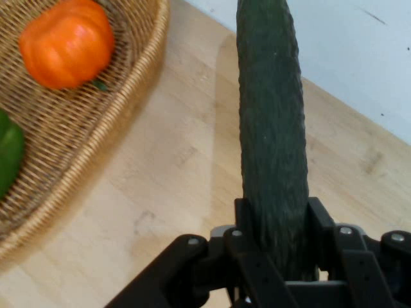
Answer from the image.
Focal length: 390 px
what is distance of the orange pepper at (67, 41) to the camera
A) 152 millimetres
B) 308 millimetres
B
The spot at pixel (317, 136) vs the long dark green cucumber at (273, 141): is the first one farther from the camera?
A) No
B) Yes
B
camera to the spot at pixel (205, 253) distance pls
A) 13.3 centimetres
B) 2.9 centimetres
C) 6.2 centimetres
A
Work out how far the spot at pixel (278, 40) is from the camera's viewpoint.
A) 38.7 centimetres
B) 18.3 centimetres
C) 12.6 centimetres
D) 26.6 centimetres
B
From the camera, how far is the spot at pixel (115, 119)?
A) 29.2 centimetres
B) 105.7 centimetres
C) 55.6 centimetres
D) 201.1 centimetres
A
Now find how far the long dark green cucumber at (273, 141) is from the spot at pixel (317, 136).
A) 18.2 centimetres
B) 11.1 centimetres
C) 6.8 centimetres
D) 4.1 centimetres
A
